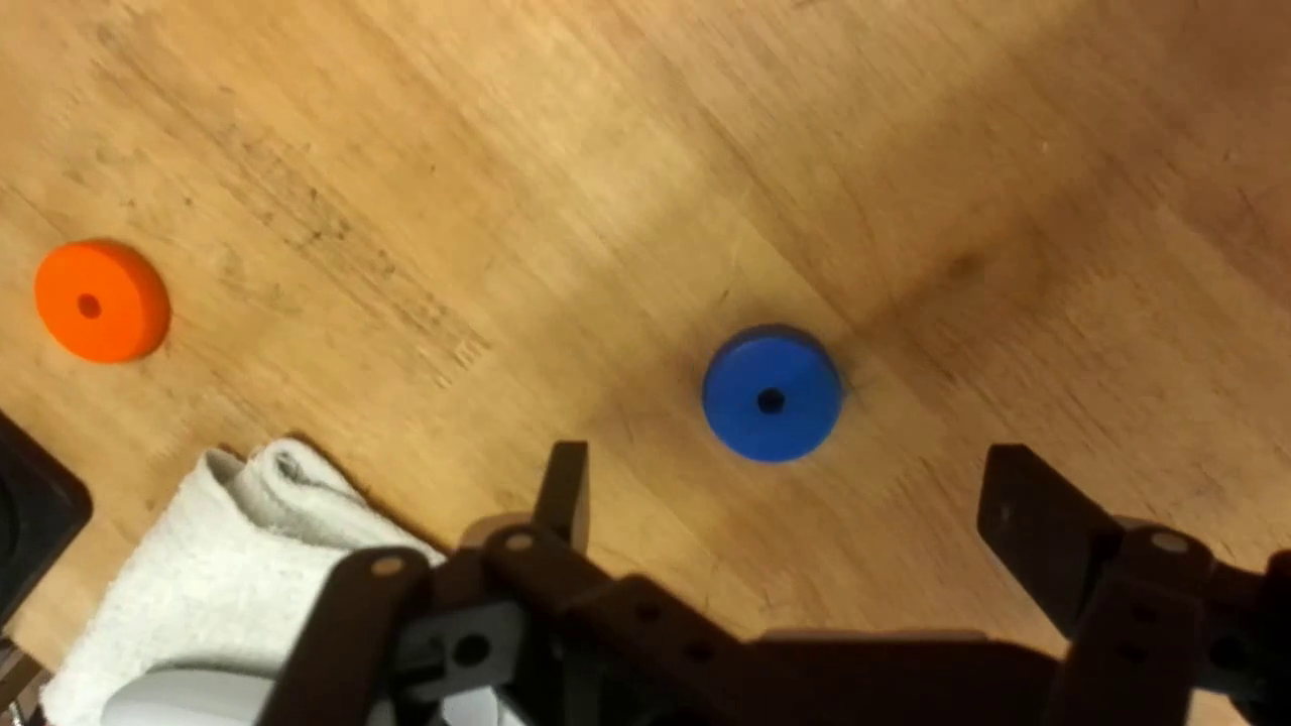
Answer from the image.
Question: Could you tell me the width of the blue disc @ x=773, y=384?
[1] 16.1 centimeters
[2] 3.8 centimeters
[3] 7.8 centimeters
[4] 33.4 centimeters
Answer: 2

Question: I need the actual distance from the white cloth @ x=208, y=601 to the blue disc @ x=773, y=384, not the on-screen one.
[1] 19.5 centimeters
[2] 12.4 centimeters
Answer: 1

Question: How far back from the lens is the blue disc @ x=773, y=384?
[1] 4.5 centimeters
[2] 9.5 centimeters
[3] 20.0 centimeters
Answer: 3

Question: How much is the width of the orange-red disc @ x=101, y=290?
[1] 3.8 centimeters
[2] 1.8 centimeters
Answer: 1

